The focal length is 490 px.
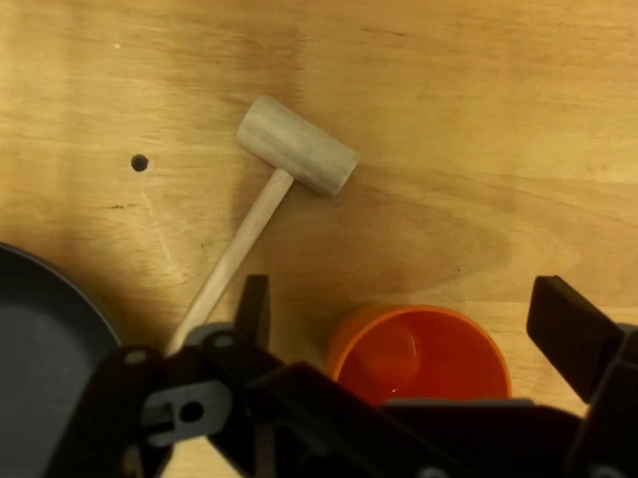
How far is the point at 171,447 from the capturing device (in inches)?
4.45

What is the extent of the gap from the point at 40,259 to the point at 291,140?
0.13 meters

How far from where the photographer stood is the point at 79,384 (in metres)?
0.26

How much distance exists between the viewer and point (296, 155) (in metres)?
0.25

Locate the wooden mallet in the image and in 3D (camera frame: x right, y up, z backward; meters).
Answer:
(298, 147), at (-0.011, 0.047, -0.250)

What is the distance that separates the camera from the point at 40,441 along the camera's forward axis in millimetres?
262

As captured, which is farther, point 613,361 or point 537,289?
point 537,289

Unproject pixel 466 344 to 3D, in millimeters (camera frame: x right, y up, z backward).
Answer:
(69, -49, -228)

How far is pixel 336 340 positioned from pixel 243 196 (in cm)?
9.6

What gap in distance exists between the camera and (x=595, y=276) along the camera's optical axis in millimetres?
301

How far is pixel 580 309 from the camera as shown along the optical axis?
0.438ft

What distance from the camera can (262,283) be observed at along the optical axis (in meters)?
0.15

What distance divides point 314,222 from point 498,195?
0.11 meters

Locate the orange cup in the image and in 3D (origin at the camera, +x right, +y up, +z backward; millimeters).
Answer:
[448, 351], at (67, -58, -253)

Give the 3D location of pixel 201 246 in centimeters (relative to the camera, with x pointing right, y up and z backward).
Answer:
(-6.6, -0.4, -27.3)

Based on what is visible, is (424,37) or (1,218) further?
(424,37)

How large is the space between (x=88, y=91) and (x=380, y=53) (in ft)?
0.54

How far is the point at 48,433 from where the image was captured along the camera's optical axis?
0.26 meters

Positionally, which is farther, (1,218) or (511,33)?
(511,33)
